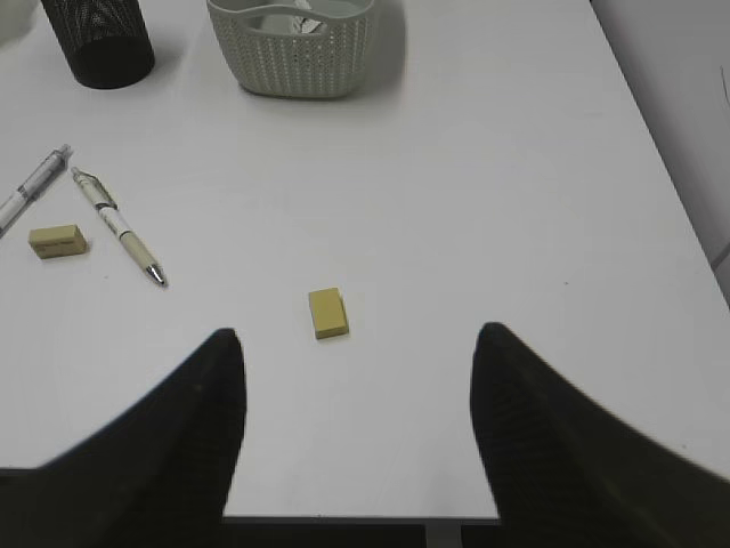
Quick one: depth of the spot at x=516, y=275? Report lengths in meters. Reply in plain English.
That's 0.410 m.
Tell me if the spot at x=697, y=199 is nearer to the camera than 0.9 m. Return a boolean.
True
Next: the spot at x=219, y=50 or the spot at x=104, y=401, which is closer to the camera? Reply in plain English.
That would be the spot at x=104, y=401.
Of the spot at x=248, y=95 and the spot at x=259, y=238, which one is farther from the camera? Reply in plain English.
The spot at x=248, y=95 is further.
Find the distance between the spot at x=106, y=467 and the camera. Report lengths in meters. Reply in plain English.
Maybe 0.071 m.
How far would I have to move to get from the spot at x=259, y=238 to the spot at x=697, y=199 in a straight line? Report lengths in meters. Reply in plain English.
I'd say 0.362 m.
